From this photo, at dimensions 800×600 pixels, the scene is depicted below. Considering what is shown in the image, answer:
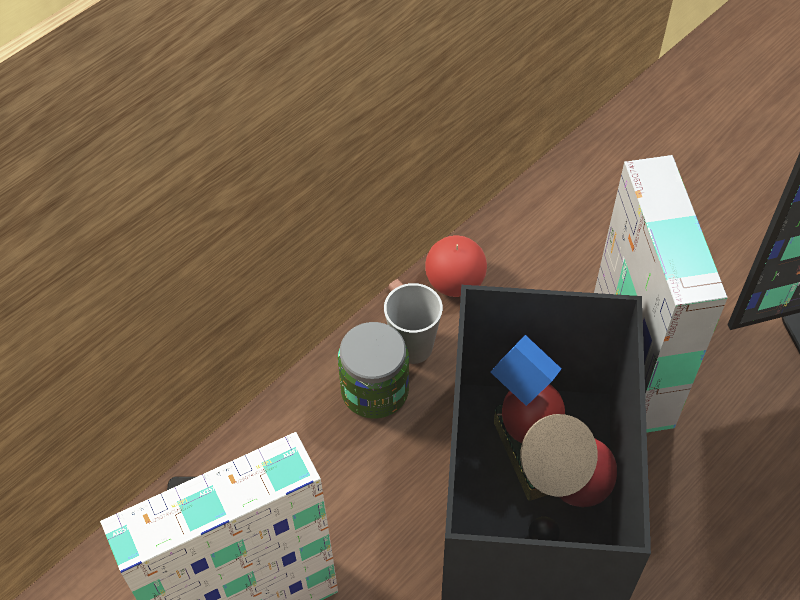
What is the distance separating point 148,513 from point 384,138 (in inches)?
40.15

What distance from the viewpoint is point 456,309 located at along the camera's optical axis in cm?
156.4

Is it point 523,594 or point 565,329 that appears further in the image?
point 565,329

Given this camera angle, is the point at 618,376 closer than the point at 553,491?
No

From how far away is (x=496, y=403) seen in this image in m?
1.484

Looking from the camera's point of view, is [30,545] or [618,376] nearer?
[618,376]

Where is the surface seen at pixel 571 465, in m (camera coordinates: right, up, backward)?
(0.188, -0.182, -1.299)

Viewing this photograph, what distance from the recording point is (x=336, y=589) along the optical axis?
4.411 ft

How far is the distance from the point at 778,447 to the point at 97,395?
987mm

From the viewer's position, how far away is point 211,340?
1949 millimetres

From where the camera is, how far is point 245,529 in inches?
43.43

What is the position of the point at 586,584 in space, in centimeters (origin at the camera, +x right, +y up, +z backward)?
(19.4, -29.6, -123.1)

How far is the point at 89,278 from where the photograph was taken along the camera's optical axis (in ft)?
5.263

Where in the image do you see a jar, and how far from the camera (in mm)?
[373,370], 1397 mm

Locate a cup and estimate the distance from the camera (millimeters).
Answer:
(414, 315), 1518 millimeters

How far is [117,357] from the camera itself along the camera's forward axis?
5.816ft

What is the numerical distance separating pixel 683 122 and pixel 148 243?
795 mm

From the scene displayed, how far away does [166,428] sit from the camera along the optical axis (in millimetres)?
2018

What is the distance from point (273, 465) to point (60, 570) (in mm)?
417
